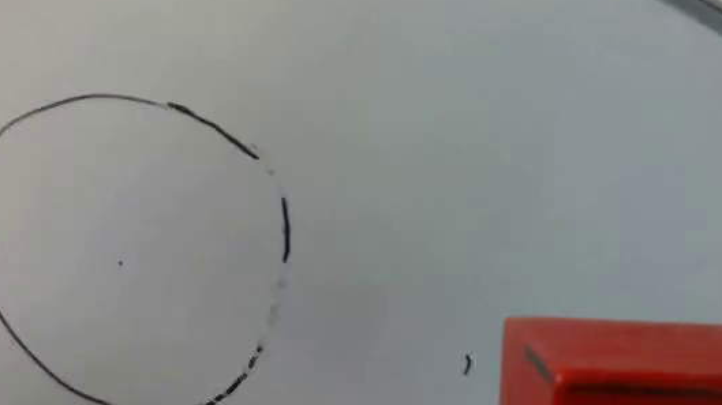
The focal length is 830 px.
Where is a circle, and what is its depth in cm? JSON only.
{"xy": [128, 225], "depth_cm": 35.9}
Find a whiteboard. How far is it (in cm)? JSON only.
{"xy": [496, 135], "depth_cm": 38.8}
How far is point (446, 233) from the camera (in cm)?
37.6
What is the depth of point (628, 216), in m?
0.39
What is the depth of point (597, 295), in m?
0.38
